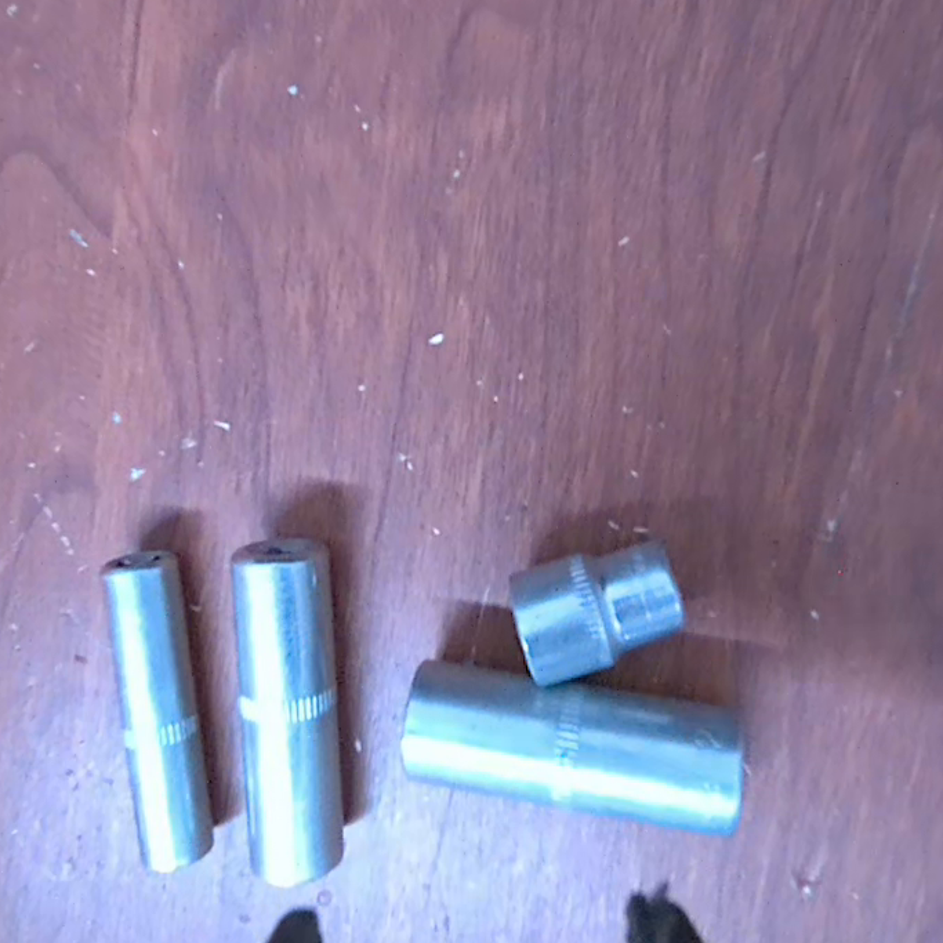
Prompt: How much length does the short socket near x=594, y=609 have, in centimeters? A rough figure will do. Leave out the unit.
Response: 2

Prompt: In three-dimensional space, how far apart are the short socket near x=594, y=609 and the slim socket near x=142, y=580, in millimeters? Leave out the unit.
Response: 70

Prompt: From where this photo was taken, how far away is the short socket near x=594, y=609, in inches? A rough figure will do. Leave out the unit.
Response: 5

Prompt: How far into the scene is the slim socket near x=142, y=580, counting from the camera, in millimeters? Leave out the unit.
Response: 143

